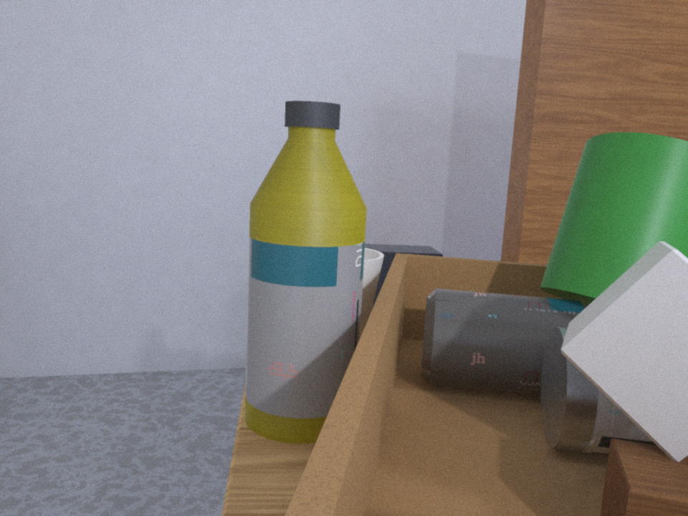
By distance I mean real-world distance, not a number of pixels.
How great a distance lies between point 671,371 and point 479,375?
15.8 centimetres

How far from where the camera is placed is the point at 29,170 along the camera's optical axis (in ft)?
8.230

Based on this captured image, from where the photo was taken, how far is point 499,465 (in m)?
0.306

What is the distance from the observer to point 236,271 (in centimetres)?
280.8

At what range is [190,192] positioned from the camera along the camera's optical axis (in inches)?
105.89

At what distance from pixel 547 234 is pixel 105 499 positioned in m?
1.539

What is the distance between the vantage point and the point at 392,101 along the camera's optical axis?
2.848 metres

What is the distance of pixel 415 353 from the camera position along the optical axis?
472 millimetres

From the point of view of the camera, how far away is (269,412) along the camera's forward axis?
32.4 cm

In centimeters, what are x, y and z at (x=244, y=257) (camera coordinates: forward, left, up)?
(280.5, 47.3, 0.2)

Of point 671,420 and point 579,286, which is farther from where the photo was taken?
point 579,286

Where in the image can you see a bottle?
[303,279]

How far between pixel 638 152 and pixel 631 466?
0.707ft

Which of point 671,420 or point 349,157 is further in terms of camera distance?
point 349,157

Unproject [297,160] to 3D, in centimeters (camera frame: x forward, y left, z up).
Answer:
(31.0, 2.4, 5.1)

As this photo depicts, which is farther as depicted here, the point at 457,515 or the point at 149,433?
the point at 149,433

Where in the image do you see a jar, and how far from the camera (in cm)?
(490, 339), 37.4 cm

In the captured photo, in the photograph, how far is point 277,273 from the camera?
309 mm

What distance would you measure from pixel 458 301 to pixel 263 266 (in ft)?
0.466
